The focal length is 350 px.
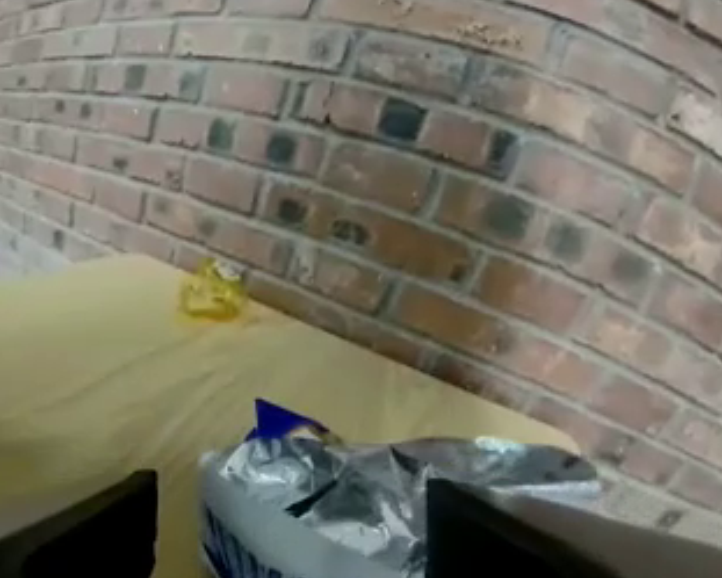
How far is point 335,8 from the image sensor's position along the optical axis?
0.321 metres

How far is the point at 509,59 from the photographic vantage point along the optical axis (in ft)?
0.989

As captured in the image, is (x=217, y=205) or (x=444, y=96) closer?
(x=444, y=96)

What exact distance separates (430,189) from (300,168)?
0.141 meters

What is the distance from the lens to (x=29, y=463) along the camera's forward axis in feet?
0.398

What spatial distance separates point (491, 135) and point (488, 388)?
0.263 metres

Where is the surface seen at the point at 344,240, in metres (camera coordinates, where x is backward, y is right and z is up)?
(-0.382, -0.017, 0.053)

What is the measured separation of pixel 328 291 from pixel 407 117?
204mm

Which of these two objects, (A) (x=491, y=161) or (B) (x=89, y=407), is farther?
(A) (x=491, y=161)

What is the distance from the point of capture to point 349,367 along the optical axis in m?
0.346

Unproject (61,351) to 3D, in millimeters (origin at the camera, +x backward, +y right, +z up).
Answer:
(-208, -231, -48)

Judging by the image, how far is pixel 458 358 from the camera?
0.383 meters

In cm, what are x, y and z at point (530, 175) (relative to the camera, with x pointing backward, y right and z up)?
(-32.5, 16.4, 10.8)

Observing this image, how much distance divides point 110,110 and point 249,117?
252 millimetres

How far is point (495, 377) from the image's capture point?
0.378 metres

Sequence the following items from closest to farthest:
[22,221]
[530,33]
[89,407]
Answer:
[89,407] → [530,33] → [22,221]

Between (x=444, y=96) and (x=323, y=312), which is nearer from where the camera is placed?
(x=444, y=96)

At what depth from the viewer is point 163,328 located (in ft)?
0.958

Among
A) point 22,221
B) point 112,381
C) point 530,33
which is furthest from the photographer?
point 22,221

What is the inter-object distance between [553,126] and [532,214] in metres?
0.086

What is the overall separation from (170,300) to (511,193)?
0.372 m

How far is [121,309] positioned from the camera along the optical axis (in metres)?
0.294

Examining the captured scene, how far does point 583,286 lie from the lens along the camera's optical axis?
0.335 m
